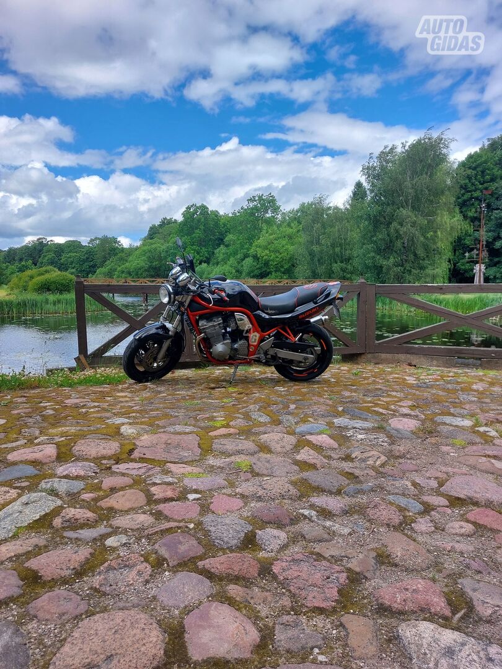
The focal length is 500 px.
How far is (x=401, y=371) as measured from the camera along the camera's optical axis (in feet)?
21.8

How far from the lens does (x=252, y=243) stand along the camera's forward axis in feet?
209

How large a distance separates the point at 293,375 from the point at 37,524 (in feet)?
13.4

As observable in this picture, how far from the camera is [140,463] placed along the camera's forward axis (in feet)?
9.00

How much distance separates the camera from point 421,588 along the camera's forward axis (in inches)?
65.6

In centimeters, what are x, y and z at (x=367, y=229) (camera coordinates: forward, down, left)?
(3644, -763, -849)

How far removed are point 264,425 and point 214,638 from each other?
2.29m

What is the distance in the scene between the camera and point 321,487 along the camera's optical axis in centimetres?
251

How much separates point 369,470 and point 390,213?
34.8 m

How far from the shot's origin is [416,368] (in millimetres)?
7043

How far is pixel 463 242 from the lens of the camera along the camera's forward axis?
45094 mm

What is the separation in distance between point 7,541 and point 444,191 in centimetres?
3688

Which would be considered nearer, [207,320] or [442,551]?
[442,551]

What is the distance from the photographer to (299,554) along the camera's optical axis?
186 centimetres

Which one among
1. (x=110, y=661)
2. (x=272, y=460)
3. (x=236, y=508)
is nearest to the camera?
(x=110, y=661)

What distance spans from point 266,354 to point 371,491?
3.24 metres

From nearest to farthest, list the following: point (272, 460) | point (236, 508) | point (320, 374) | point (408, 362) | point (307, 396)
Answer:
point (236, 508), point (272, 460), point (307, 396), point (320, 374), point (408, 362)

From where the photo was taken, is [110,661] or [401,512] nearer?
[110,661]

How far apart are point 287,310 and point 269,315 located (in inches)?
8.1

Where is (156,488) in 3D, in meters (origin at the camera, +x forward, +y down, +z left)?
(2.40, 0.74, 0.45)

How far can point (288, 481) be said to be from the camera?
2.56 m

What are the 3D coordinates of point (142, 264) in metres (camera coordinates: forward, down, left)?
(74.19, -10.32, 16.00)

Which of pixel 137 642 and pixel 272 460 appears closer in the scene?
pixel 137 642
